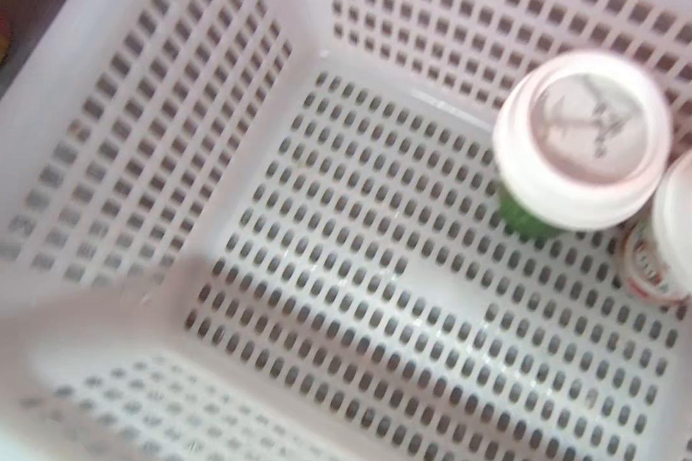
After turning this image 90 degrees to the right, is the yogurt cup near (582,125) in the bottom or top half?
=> bottom
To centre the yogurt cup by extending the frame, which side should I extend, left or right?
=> right
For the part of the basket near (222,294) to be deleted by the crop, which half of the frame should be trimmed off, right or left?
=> left
